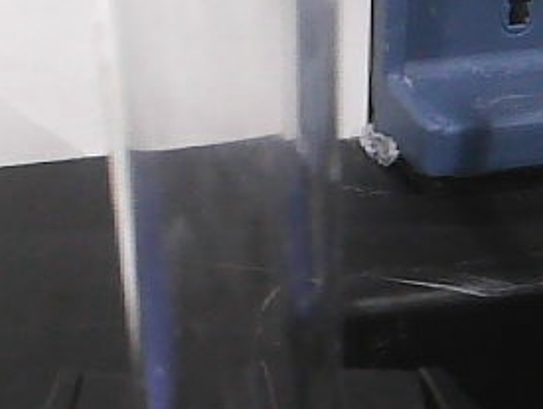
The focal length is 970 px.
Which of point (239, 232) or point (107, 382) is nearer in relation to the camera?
point (239, 232)

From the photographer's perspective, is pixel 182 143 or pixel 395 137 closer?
pixel 182 143

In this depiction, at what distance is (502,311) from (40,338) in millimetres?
232

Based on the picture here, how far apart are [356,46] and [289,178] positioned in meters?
0.565

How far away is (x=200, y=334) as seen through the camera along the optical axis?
87 mm

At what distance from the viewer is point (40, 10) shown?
602 mm

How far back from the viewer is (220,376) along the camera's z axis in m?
0.088

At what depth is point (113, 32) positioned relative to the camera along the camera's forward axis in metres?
0.080

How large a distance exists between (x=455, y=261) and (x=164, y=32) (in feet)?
1.523

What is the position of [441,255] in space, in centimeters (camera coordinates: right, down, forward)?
(9.2, 2.8, 53.5)

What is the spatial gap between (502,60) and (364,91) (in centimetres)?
9.0

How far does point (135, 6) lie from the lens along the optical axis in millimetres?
80

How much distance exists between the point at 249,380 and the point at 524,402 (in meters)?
0.475

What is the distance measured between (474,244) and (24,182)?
0.930 feet

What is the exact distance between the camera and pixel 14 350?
1.563 ft

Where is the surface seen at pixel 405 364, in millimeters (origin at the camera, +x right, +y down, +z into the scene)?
(67, 81, 496)

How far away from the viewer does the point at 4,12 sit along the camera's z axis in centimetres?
59.9

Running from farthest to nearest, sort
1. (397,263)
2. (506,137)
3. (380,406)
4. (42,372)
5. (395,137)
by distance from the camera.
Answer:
1. (395,137)
2. (506,137)
3. (397,263)
4. (42,372)
5. (380,406)

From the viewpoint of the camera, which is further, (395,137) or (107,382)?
(395,137)

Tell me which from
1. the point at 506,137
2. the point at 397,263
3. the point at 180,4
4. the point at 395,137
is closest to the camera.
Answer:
the point at 180,4

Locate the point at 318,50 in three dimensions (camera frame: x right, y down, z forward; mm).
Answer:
(4, -13, 85)

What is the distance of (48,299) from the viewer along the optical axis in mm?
514

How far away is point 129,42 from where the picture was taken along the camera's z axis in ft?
0.263
